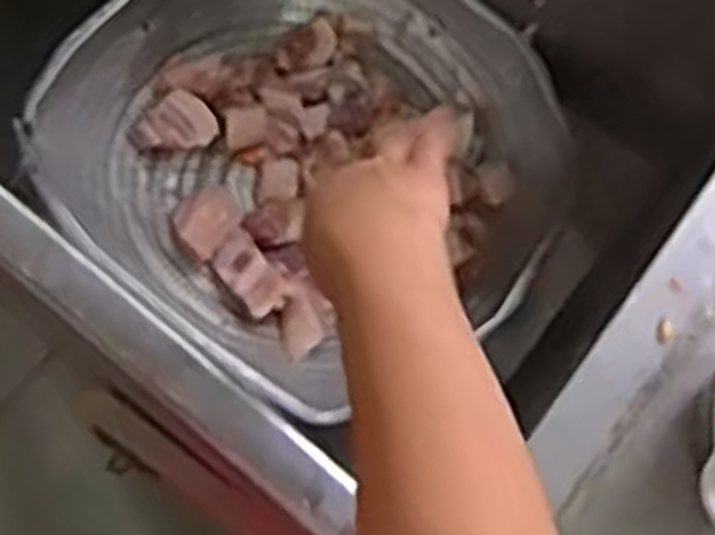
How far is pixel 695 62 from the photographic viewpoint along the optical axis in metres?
1.169

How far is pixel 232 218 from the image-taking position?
1.110 metres

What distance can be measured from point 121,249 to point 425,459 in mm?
685

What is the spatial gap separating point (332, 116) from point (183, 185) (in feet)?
0.538

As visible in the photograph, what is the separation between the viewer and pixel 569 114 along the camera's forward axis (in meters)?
1.258

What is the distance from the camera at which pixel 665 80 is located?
1.194m

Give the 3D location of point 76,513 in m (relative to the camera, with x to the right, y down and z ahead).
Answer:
(-0.350, 0.305, 1.476)

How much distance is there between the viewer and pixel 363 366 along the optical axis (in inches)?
21.23

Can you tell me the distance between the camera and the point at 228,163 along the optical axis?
1.157m

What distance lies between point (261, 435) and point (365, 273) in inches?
9.27

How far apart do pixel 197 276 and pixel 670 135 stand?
0.504 meters

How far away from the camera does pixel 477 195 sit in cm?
118.8

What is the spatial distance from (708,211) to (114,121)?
0.590 m

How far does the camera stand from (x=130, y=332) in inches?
30.44

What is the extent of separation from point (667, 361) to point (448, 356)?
1.050 ft

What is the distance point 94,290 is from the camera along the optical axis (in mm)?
770

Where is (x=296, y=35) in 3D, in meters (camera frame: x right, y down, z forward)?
(-0.063, -0.240, 1.190)

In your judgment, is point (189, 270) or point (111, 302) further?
point (189, 270)

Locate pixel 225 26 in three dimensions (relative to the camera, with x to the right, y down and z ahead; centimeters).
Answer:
(-13.5, -24.7, 117.6)
